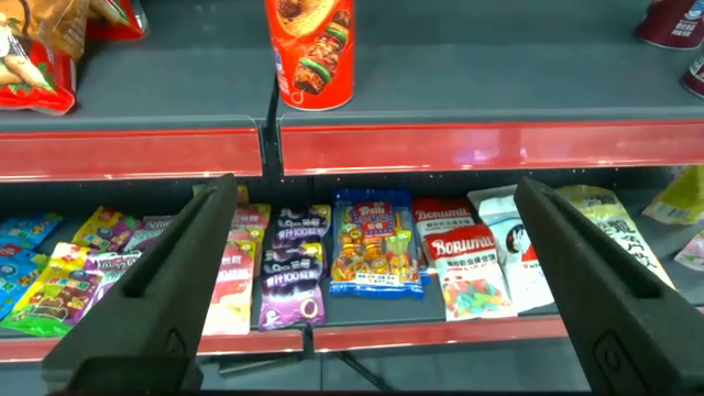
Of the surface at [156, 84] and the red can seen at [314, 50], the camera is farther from the surface at [156, 84].
